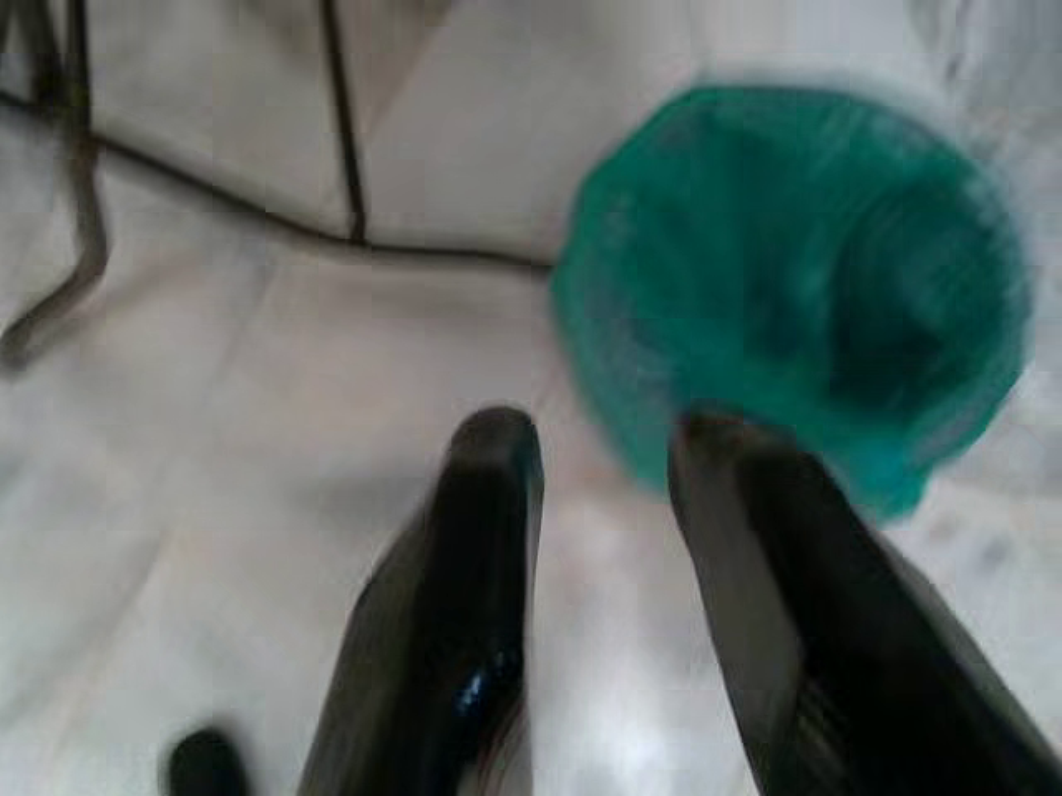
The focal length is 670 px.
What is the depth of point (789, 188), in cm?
46.1
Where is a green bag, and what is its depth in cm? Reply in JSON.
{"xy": [794, 261], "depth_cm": 52.5}
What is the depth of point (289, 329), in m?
0.721
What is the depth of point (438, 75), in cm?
83.2
